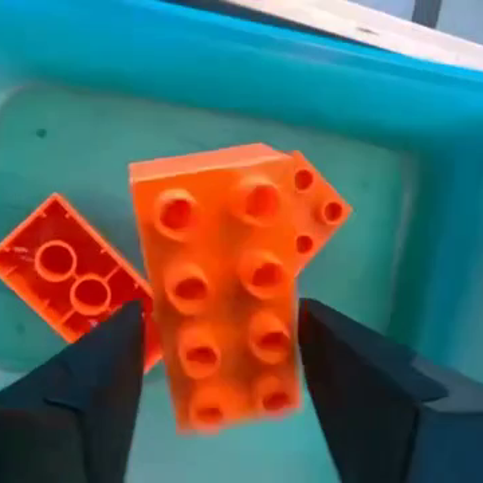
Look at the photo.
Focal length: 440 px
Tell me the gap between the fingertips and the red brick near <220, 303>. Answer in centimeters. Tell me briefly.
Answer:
The red brick near <220, 303> lies roughly 1.4 cm from the fingertips.
